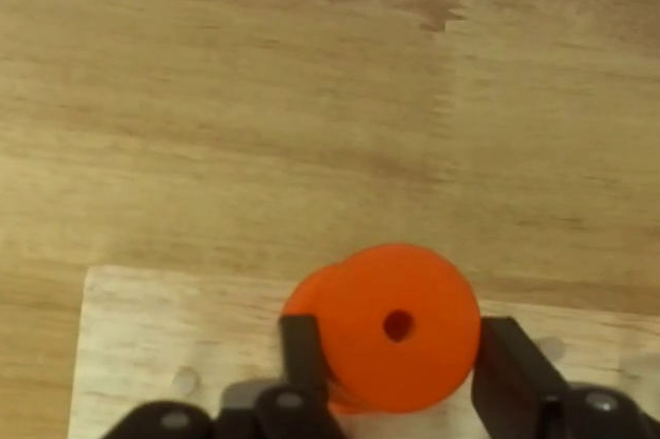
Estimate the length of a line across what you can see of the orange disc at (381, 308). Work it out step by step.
True size ≈ 3.5 cm
Opposite edges: (353, 255), (432, 405)
Apparent size = √((432 − 353)² + (405 − 255)²) = 170 px
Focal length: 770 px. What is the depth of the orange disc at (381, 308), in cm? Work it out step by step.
Depth = focal length × true size / apparent size = 770 × 3.5 / 170 = 15.9 cm
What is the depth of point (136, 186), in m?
0.205
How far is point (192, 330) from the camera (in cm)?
20.0
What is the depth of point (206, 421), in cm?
12.0
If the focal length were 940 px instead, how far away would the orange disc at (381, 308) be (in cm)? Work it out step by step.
Depth = focal length × true size / apparent size = 940 × 3.5 / 170 = 19.4 cm
